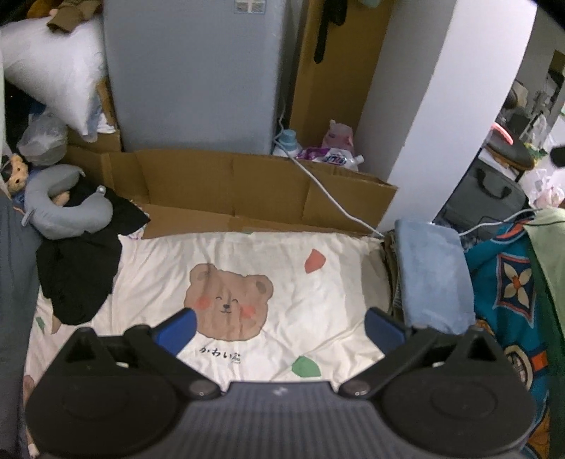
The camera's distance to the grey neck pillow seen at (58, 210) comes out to 42.3 centimeters.
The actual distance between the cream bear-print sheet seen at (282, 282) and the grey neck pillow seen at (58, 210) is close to 55.1 centimeters.
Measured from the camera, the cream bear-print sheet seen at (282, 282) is 60.0 centimeters away.
